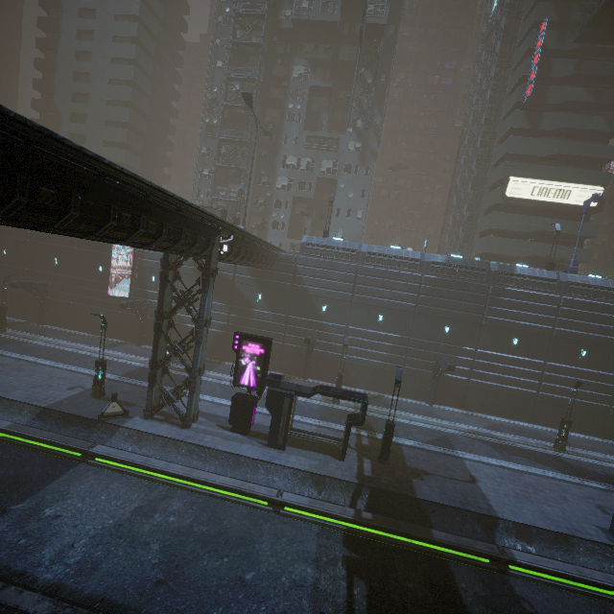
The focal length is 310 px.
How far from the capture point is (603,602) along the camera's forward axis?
41.1 ft

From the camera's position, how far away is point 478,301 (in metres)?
28.0

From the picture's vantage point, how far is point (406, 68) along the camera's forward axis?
64688 millimetres

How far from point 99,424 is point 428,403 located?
26.1 m

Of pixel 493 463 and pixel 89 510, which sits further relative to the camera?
pixel 493 463

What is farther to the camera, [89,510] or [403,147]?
[403,147]

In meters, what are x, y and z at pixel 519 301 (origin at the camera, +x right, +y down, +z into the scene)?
(19.07, -0.47, 27.55)

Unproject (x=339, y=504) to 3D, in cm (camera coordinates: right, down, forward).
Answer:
(160, 980, 1527)

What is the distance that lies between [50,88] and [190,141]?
3342 cm

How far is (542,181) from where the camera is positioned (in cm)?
3619

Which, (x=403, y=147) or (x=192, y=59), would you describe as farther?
(x=192, y=59)

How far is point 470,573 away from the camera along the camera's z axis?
42.2 ft

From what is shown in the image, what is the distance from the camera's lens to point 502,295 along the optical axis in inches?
1092

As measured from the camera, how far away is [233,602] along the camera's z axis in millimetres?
10258

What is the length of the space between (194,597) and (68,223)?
12404 millimetres

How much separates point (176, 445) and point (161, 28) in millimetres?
66653

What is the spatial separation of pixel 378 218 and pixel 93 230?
2491 inches

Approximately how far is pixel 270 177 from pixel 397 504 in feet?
137

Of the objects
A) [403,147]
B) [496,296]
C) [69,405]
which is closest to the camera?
[69,405]

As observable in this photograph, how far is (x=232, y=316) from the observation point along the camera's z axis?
103 ft

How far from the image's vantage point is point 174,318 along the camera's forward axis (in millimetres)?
32281

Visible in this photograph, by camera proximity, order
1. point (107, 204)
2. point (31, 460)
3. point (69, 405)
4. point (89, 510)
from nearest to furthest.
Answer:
point (107, 204) → point (89, 510) → point (31, 460) → point (69, 405)

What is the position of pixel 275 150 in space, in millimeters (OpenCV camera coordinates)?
(-4434, -22306, 43656)
